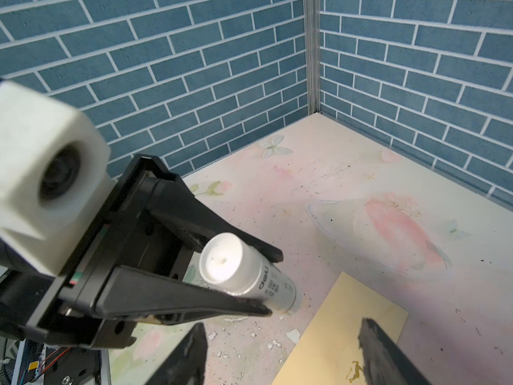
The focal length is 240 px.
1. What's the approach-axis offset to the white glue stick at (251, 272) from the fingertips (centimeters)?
2.2 centimeters.
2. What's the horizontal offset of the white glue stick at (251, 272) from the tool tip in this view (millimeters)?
That's 12 millimeters to the left.
